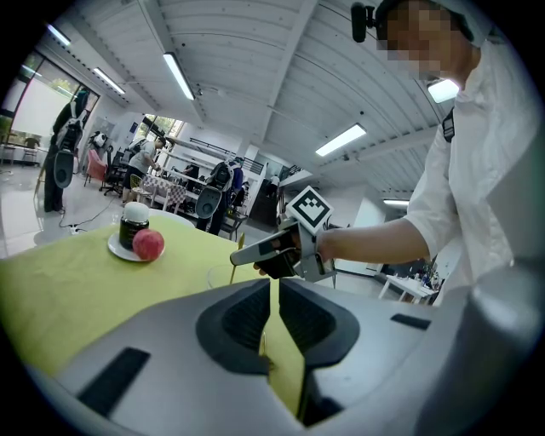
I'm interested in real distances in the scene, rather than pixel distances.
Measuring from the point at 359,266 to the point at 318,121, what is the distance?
156.82 inches

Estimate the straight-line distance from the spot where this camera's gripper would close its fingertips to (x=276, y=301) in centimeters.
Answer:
25.1

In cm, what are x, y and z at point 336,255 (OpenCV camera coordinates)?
(12.2, 7.6, 22.7)

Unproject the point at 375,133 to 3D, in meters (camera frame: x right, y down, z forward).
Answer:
(1.607, -1.306, 1.489)

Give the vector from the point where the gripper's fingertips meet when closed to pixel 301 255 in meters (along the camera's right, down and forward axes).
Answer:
(0.037, 0.011, 0.090)

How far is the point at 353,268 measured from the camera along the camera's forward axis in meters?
3.325

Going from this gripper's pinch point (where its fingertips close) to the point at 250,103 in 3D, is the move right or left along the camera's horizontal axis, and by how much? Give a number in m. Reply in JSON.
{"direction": "left", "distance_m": 0.434}

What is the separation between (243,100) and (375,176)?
10.862 ft

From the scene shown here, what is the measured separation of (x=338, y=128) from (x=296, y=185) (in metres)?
3.064

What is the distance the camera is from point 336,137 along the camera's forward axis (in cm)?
162.2

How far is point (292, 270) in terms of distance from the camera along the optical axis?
0.233 metres

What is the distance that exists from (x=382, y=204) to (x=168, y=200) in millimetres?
5317

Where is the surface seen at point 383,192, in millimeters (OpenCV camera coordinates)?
(3158, -700, 2999)

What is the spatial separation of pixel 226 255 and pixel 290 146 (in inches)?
130.10

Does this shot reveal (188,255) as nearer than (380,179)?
Yes

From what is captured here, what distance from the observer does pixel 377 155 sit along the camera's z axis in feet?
5.698

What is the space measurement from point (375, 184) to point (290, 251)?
3869mm

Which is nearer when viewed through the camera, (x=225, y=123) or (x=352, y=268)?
(x=225, y=123)

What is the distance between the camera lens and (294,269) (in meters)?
0.230

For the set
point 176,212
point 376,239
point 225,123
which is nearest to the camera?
point 376,239

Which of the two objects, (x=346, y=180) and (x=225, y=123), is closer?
(x=225, y=123)

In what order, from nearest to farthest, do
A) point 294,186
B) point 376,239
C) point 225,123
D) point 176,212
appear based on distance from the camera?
1. point 376,239
2. point 176,212
3. point 225,123
4. point 294,186

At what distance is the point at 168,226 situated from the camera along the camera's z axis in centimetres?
43.5

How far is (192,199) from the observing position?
9.303 feet

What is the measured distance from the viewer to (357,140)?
1.846 metres

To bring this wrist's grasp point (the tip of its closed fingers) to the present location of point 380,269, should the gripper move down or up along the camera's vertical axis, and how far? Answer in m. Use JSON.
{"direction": "down", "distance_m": 1.774}

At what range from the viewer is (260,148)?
3.239m
